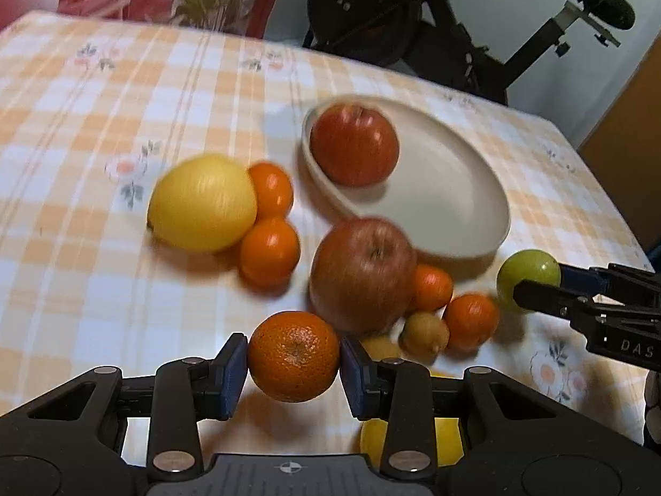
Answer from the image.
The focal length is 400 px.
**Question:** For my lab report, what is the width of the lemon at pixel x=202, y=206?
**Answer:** That'd be about 61 mm.

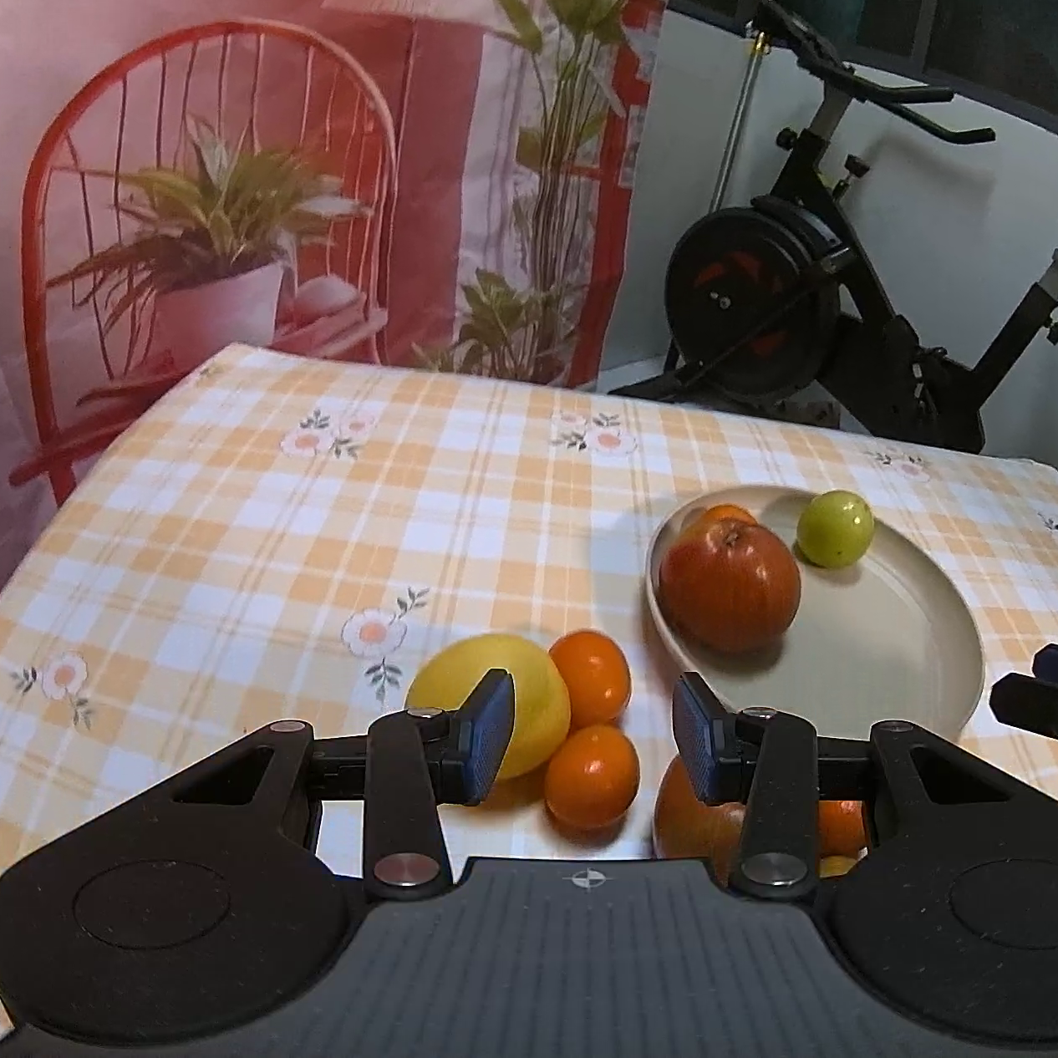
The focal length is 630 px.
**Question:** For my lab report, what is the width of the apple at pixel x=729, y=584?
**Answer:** That'd be about 67 mm.

